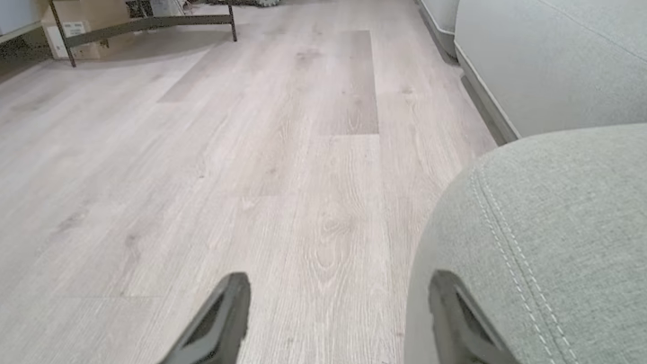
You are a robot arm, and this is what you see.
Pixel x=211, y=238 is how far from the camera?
Depth: 0.875 metres.

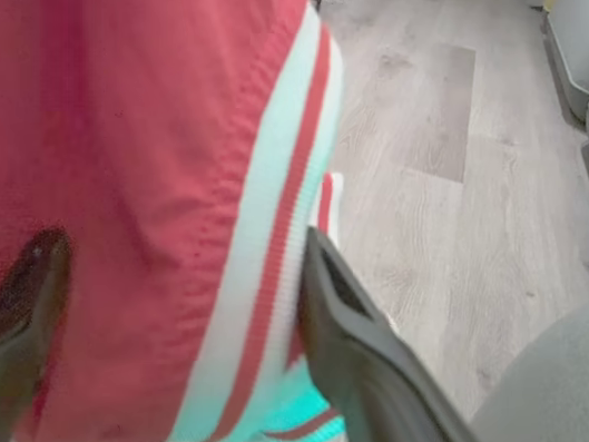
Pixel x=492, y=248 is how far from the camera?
Depth: 1.180 metres.

